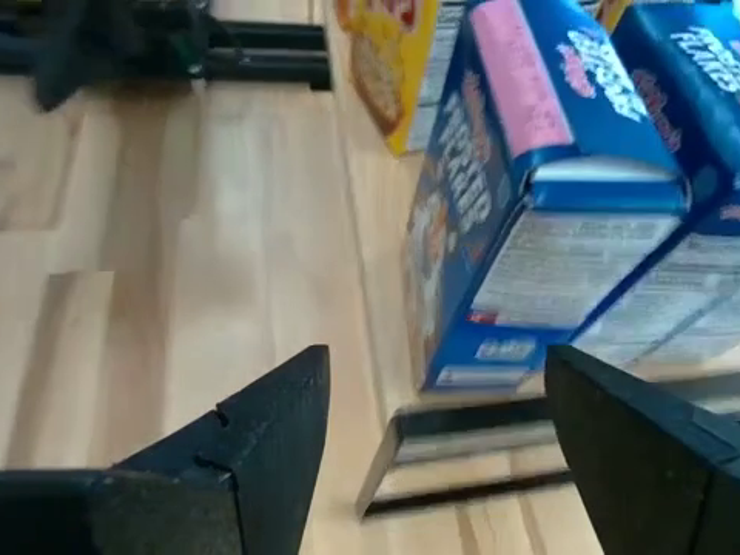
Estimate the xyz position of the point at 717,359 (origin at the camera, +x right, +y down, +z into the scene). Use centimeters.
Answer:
(15.8, 3.7, 21.7)

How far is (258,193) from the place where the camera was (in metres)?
0.43

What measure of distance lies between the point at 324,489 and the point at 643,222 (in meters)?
0.26

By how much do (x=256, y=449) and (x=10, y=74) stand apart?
0.56 metres

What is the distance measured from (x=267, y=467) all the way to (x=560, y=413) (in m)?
0.06

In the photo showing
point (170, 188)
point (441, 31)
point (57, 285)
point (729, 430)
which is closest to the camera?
point (729, 430)

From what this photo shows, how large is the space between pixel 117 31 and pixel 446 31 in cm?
19.7

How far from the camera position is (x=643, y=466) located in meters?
0.07

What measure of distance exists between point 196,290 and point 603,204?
32.8 centimetres

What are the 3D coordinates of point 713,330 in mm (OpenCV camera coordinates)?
(132, 20, 184)

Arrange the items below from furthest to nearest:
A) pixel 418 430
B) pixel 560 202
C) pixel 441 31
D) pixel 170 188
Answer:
pixel 170 188
pixel 441 31
pixel 418 430
pixel 560 202

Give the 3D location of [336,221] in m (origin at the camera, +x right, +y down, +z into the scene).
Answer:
(-0.028, -0.048, 0.429)

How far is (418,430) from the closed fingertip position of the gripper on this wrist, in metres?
0.06

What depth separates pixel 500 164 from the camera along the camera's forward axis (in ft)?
0.37

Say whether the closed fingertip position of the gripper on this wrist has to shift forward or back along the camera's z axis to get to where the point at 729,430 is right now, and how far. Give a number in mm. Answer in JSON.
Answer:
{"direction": "back", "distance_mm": 45}

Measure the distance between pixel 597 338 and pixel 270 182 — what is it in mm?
333

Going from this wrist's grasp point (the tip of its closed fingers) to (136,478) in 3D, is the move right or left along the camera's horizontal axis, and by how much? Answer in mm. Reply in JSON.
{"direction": "left", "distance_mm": 37}

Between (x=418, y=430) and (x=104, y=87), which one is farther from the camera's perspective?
(x=104, y=87)

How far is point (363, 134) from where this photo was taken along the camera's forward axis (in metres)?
0.28

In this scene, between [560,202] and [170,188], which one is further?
[170,188]

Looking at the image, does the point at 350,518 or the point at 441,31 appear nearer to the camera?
the point at 441,31

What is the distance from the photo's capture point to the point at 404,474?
1.060ft

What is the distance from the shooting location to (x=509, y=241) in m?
0.12

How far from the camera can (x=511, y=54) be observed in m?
0.12

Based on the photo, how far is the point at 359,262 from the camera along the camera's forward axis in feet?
0.77

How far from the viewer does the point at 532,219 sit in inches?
4.25

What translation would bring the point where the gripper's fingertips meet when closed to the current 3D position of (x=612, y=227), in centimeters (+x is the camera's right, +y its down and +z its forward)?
(4.0, -3.0, 0.5)
